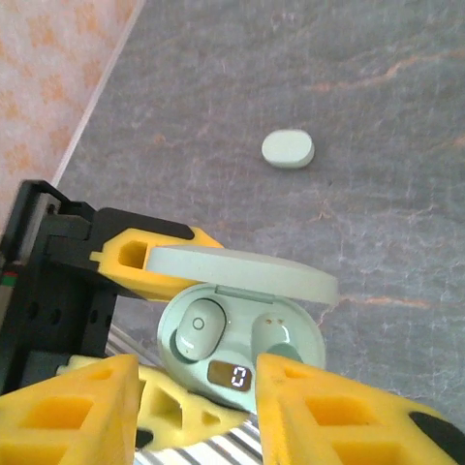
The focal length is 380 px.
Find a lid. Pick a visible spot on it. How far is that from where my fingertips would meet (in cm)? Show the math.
Where the fingertips would meet: pixel (198, 371), depth ≈ 9.3 cm
Lid: pixel (224, 266), depth ≈ 10.3 cm
Ahead = object depth − fingertip depth = 10.3 − 9.3 = 1.0 cm
Right of the fingertips ≈ 0.7 cm
Down from the fingertips ≈ -2.5 cm
Distance = √(ahead² + right² + down²) = √(1.0² + 0.7² + (-2.5)²) = 2.8 cm
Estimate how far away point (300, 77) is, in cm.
47.8
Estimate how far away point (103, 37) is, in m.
0.727
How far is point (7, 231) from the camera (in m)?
0.149
